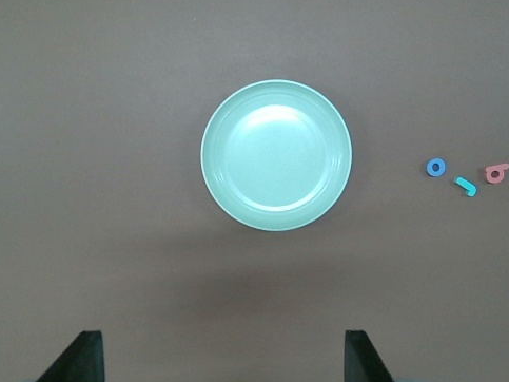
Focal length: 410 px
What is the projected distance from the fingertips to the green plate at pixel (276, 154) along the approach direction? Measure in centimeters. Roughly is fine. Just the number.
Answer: 40
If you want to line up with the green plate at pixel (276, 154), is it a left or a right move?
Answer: right
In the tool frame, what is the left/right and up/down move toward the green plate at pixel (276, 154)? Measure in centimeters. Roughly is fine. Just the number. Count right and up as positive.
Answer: (4, 7)
